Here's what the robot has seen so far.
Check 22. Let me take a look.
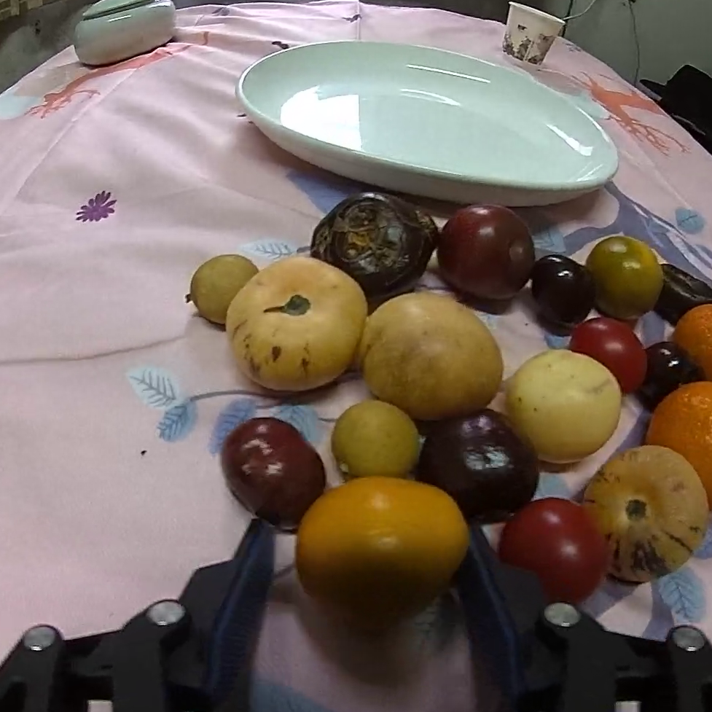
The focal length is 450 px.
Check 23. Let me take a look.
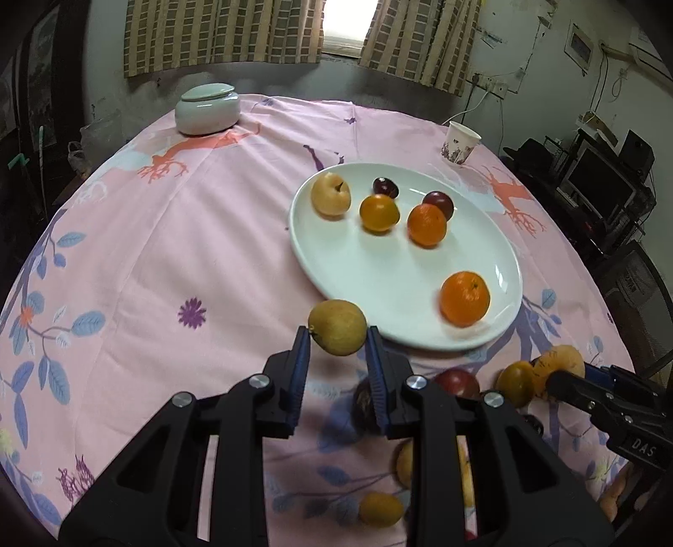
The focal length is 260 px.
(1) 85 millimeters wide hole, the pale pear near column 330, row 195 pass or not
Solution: yes
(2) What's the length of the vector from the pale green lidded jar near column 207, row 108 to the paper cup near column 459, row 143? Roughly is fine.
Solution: 478 millimeters
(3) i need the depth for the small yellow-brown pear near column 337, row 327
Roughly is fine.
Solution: 111 millimeters
